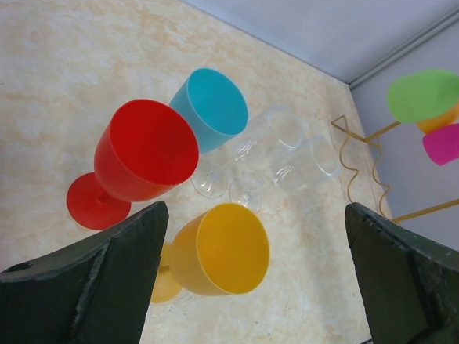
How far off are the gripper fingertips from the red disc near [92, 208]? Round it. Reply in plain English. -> Distance from the claw tips to the red disc near [92, 208] is estimated at 29 centimeters.
